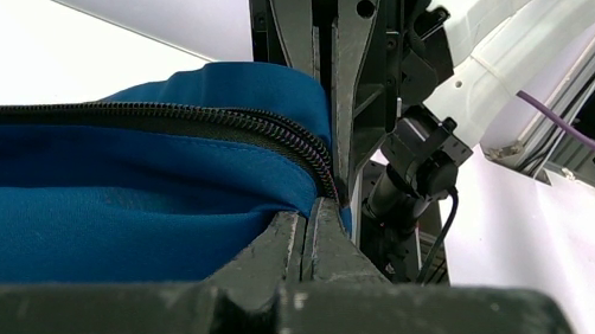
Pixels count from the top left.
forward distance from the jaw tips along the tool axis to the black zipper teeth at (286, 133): 1.7 cm
